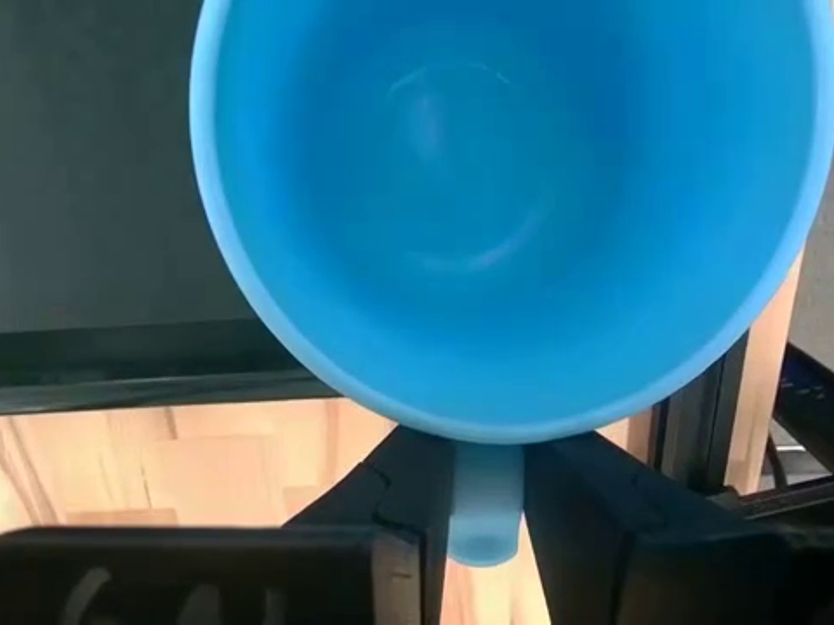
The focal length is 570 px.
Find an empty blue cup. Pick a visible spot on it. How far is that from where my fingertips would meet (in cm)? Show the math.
Where the fingertips would meet: pixel (483, 413), depth ~ 10.9 cm
Empty blue cup: pixel (513, 191), depth ~ 13.7 cm
Forward = object depth - fingertip depth = 13.7 - 10.9 = 2.8 cm
Right of the fingertips ~ 1.0 cm
Down from the fingertips ~ -4.9 cm
Distance = sqrt(forward**2 + right**2 + down**2) = sqrt(2.8**2 + 1.0**2 + (-4.9)**2) = 5.7 cm
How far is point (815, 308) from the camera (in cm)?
101.4
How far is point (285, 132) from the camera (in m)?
0.098
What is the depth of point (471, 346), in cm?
10.4
